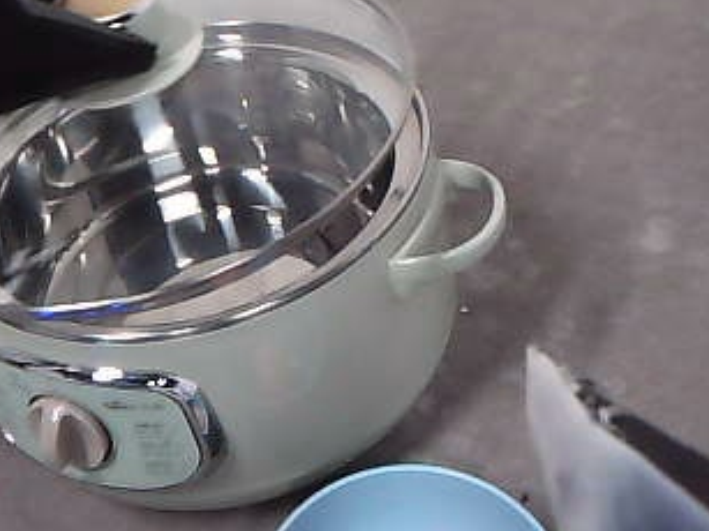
less depth (pixel 167,135 vs pixel 606,195): Pixel 167,135
less depth (pixel 663,527 vs pixel 481,333): Pixel 663,527
pixel 248,181 z distance from camera: 22 inches
spatial distance pixel 682,375 to pixel 248,181: 9 inches
